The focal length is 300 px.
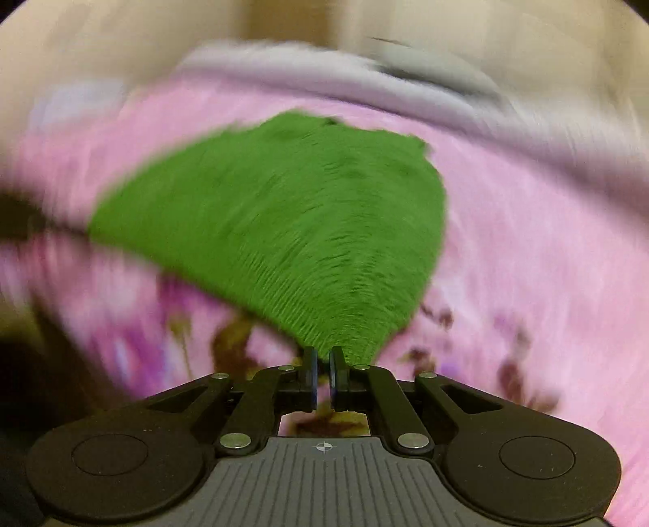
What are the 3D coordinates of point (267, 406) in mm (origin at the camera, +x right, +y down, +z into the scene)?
(-15, 31, 72)

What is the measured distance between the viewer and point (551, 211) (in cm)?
41.6

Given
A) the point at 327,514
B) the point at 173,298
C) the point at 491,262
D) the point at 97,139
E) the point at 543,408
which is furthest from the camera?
the point at 97,139

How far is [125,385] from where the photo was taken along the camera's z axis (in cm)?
17.9

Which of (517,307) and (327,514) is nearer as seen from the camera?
(327,514)

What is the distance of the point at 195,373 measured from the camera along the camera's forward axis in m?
0.19

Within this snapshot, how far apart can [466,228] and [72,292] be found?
44.7 centimetres

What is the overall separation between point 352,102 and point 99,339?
2.680ft

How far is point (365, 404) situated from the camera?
89mm

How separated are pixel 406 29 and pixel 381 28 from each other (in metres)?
0.17

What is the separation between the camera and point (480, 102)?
0.63 meters

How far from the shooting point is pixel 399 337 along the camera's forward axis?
21.2cm

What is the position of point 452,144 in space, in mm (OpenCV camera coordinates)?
(286, -314, 583)

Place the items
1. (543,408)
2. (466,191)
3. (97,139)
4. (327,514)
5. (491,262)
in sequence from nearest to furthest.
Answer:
(327,514) → (543,408) → (491,262) → (466,191) → (97,139)

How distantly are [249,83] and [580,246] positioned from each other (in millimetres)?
978

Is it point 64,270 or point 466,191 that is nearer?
point 64,270

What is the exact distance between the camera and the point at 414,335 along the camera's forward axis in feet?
0.70

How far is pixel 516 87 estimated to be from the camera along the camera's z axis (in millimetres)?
1299

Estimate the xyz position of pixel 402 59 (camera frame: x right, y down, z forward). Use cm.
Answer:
(22.7, -65.8, 68.7)

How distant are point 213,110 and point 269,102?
16.1cm

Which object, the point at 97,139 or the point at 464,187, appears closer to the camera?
the point at 464,187

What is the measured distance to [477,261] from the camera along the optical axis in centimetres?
28.9

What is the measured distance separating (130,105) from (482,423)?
1.00m
